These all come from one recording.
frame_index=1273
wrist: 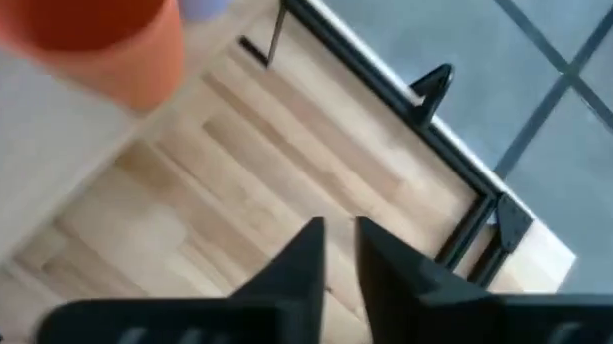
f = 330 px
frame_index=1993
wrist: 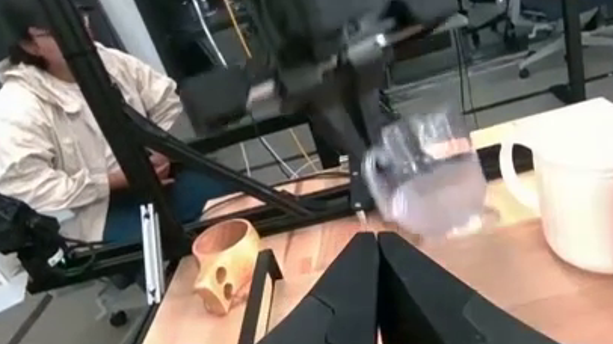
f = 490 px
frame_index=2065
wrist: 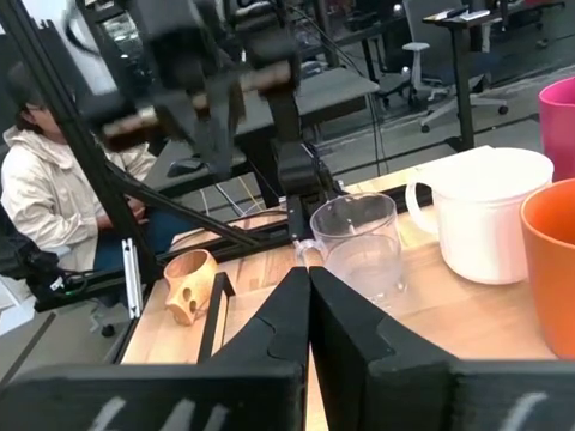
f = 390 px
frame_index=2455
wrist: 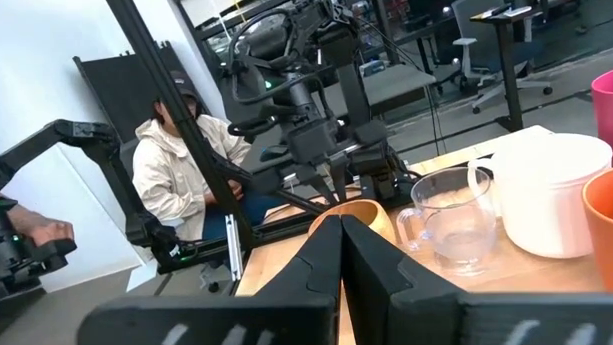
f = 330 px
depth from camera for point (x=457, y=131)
It's about 310.0 cm away.
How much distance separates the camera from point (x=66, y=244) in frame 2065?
I'd estimate 143.3 cm.
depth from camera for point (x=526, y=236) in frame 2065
Around 22.9 cm.
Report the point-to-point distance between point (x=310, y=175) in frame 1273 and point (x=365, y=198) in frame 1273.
About 7.6 cm apart.
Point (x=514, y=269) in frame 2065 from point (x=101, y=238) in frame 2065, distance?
Straight line: 157.1 cm.
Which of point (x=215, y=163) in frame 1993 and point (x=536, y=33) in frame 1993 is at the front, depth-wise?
Going with point (x=215, y=163) in frame 1993.
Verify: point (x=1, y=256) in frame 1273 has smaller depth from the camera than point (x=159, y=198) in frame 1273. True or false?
true
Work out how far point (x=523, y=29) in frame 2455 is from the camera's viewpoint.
Somewhere near 312.7 cm.
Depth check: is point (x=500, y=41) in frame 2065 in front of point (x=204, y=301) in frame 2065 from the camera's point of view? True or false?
false
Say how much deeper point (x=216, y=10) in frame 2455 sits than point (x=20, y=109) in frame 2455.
Close to 80.7 cm.
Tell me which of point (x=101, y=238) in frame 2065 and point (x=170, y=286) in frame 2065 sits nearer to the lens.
That's point (x=170, y=286) in frame 2065.
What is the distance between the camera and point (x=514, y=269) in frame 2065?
I'd say 31.2 cm.
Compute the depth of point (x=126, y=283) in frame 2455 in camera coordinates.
Maybe 317.4 cm.
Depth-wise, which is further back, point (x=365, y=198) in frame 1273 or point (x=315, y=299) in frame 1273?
That would be point (x=365, y=198) in frame 1273.
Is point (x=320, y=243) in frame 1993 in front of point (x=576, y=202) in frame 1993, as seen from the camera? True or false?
false
